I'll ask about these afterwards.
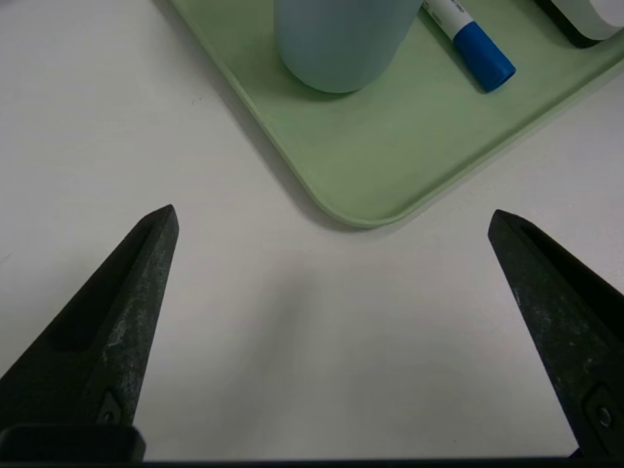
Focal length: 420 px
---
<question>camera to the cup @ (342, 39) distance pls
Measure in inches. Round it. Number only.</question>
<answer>7</answer>
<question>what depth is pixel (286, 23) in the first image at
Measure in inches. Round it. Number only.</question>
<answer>8</answer>
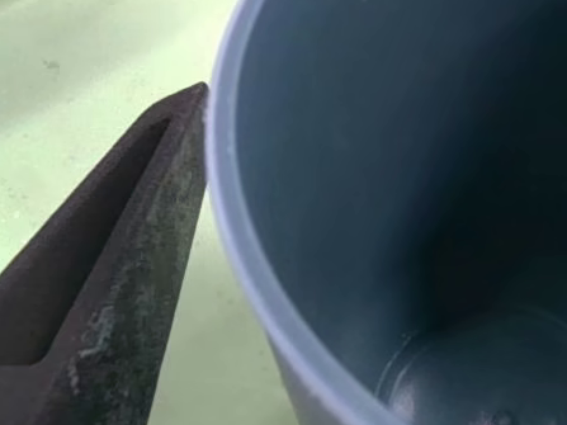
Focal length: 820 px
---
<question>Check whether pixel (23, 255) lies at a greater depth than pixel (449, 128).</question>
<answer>No</answer>
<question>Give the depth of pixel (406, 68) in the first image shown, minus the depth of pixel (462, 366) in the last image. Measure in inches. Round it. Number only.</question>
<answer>4</answer>
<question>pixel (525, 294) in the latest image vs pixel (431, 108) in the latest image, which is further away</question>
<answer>pixel (525, 294) in the latest image</answer>
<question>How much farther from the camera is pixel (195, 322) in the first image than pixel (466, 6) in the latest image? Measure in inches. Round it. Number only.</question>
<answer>4</answer>
